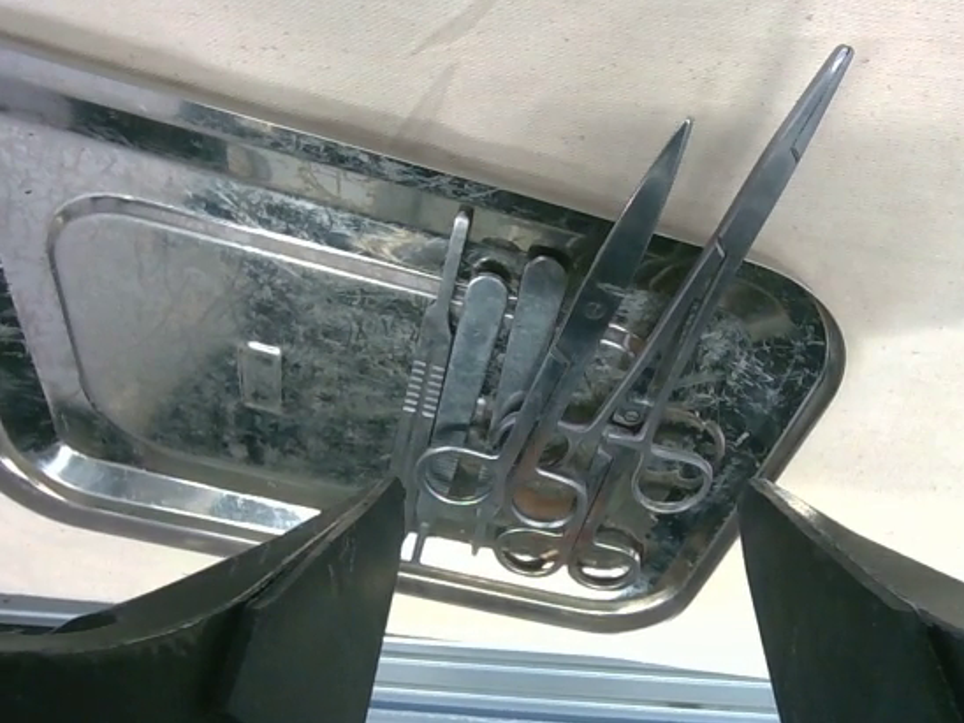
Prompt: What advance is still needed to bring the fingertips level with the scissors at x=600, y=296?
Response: 2.1 in

